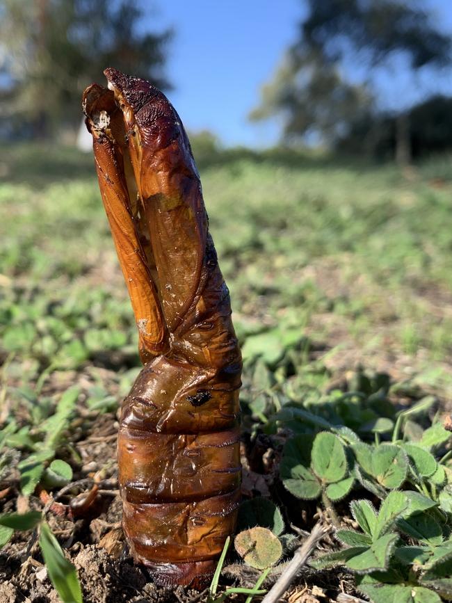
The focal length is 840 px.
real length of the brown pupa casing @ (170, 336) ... 8 centimeters
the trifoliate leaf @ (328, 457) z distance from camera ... 15 centimeters
